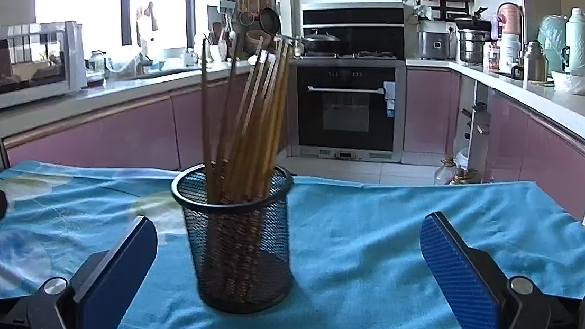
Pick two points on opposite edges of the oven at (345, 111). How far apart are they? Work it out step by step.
Physical span ≈ 77.7 cm
Opposite edges: (344, 158), (348, 58)
Span in pixels = √((348 - 344)² + (158 - 58)²) = 100 px
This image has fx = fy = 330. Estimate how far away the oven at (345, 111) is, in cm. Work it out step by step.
Depth = focal length × physical span / span in pixels = 330 × 77.7 / 100 = 256.4 cm
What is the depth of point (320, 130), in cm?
255.9
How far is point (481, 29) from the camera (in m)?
1.70
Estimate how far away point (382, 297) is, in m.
0.23
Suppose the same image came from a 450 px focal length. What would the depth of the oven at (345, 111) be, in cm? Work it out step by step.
Depth = focal length × physical span / span in pixels = 450 × 77.7 / 100 = 349.6 cm
